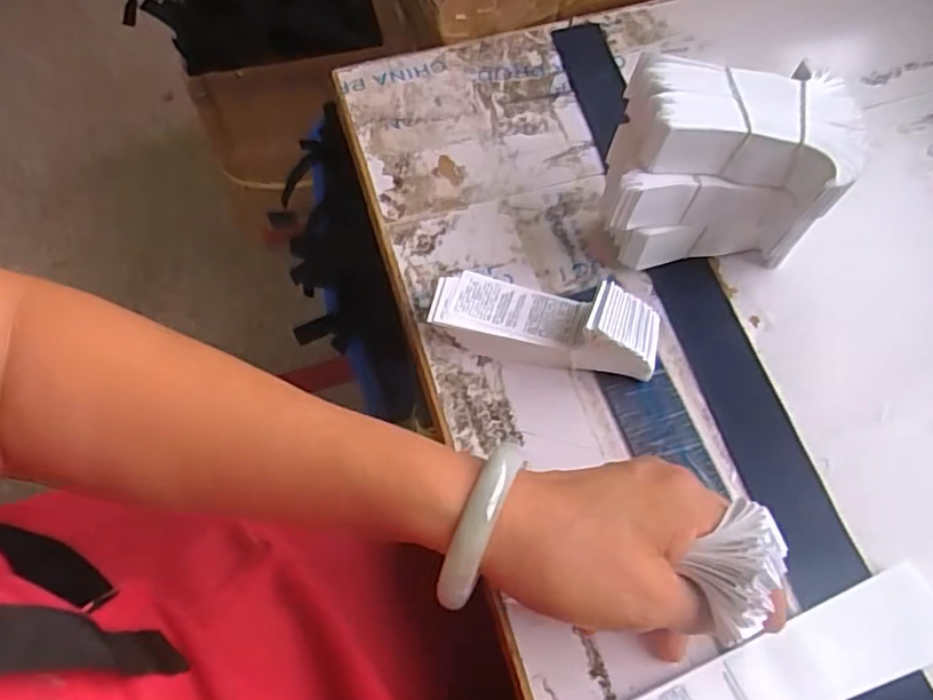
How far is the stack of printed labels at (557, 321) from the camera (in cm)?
37.3
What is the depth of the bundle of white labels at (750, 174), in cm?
38.5
